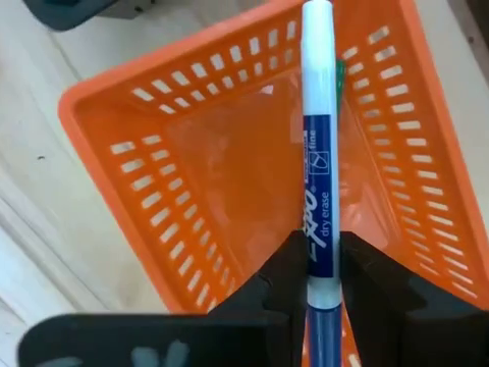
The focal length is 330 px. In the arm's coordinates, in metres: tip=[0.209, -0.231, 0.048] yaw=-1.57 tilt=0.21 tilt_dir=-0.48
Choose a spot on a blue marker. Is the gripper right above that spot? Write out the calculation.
Blue marker: at (317, 153)
Spot straight below the gripper: (322, 241)
Offset right in the image ≈ -0.004 m
Offset up in the image ≈ 0.029 m
Image right, in the arm's axes = (cos(yaw), sin(yaw)) = (cos(-1.57), sin(-1.57)) = (0.001, -1.000)
Image up, in the arm's axes = (-sin(yaw), cos(yaw)) = (1.000, 0.001)
Move = offset right × image right + offset up × image up = -0.004 × (0.001, -1.000) + 0.029 × (1.000, 0.001) = (0.029, 0.004) m
Goal = tip + move = (0.209, -0.231) + (0.029, 0.004) = (0.238, -0.227) m
Distance to move = √(0.029² + 0.004²) = 0.029 m
Lined up (within 0.02 m)? 0.029 ≥ 0.02, so no
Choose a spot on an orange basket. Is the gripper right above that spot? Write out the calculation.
Orange basket: at (158, 184)
Spot straight below the gripper: (322, 241)
Offset right in the image ≈ -0.060 m
Offset up in the image ≈ 0.014 m
Image right, in the arm's axes = (cos(yaw), sin(yaw)) = (cos(-1.57), sin(-1.57)) = (0.001, -1.000)
Image up, in the arm's axes = (-sin(yaw), cos(yaw)) = (1.000, 0.001)
Move = offset right × image right + offset up × image up = -0.060 × (0.001, -1.000) + 0.014 × (1.000, 0.001) = (0.014, 0.060) m
Goal = tip + move = (0.209, -0.231) + (0.014, 0.060) = (0.223, -0.171) m
Distance to move = √(0.014² + 0.060²) = 0.062 m
Lined up (within 0.02 m)? 0.062 ≥ 0.02, so no
